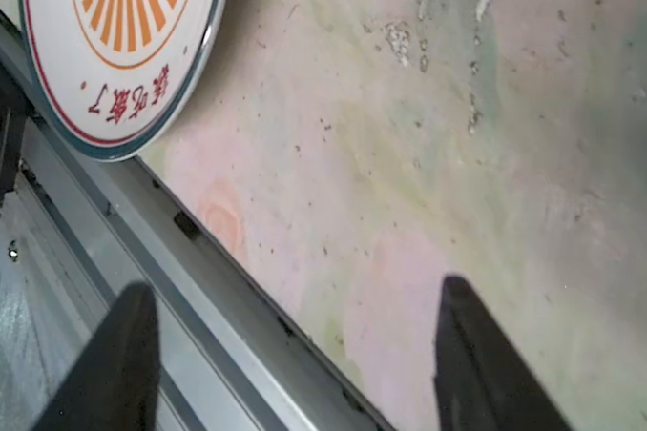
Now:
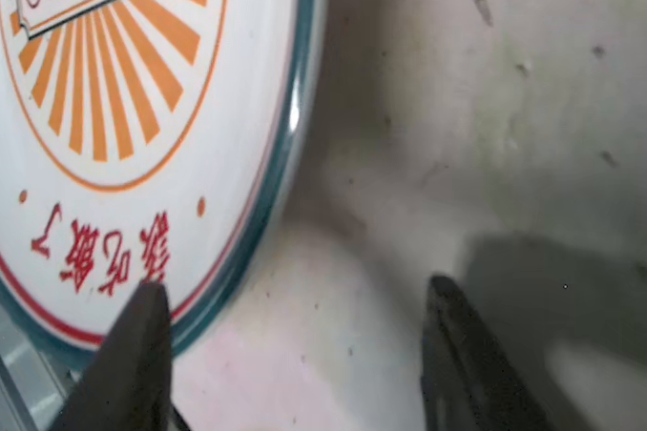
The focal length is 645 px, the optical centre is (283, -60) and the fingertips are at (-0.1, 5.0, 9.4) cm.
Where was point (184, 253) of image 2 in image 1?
[174, 81]
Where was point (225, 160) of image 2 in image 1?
[197, 24]
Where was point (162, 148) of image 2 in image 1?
[166, 31]
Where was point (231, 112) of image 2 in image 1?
out of view
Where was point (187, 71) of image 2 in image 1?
out of view
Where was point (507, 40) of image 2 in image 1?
out of view
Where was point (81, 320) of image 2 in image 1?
[116, 135]
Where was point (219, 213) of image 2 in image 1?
[192, 50]
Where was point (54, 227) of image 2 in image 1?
[103, 97]
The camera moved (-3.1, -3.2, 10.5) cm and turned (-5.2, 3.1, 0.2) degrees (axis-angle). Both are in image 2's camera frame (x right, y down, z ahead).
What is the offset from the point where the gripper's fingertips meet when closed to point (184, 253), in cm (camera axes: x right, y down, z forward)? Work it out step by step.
In image 1: (174, 81)
Lens distortion: small
With the camera's turn undone = (174, 81) rotated by (5.2, -3.1, -0.2) degrees = (140, 22)
Parallax in y = 22 - 253 = -231 px
Pixels from centre = 22 - (-60) = 82 px
Depth = (focal length × move down - pixels from centre × move ahead) / parallax = (645 × (-3.2) - 82 × 10.5) / (-231) = (-2064 - 861) / (-231) = -2925 / (-231) = 12.7 cm
Right of the camera ≈ -1.9 cm
Down from the camera ≈ 5.7 cm
From the fingertips = (right, down, depth) - fingertips = (-1.9, 5.7, 12.7) - (-0.1, 5.0, 9.4) = (-1.8, 0.7, 3.3) cm
Would closing now pinch that exact spot? no
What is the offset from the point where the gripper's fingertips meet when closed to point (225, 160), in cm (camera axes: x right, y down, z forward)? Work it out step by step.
In image 1: (197, 24)
Lens distortion: small
With the camera's turn undone = (197, 24) rotated by (5.2, -3.1, -0.2) degrees = (162, -34)
Parallax in y = -34 - 160 = -194 px
Pixels from centre = -34 - (-60) = 26 px
Depth = (focal length × move down - pixels from centre × move ahead) / parallax = (645 × (-3.2) - 26 × 10.5) / (-194) = (-2064 - 273) / (-194) = -2337 / (-194) = 12.0 cm
Right of the camera ≈ -1.1 cm
Down from the camera ≈ 3.8 cm
From the fingertips = (right, down, depth) - fingertips = (-1.1, 3.8, 12.0) - (-0.1, 5.0, 9.4) = (-1.0, -1.2, 2.6) cm
Would closing now pinch that exact spot? no
